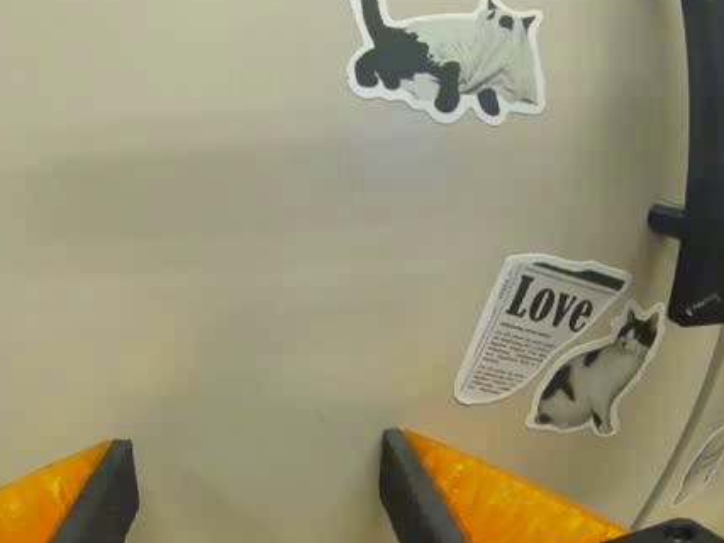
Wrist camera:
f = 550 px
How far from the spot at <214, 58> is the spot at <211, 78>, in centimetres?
0.7 centimetres

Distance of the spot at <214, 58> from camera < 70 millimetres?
No

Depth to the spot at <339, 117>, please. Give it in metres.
0.142 metres

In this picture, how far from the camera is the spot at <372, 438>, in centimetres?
17.7 centimetres

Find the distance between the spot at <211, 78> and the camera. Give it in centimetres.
13.2 centimetres

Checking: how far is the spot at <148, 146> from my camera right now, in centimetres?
13.4 centimetres

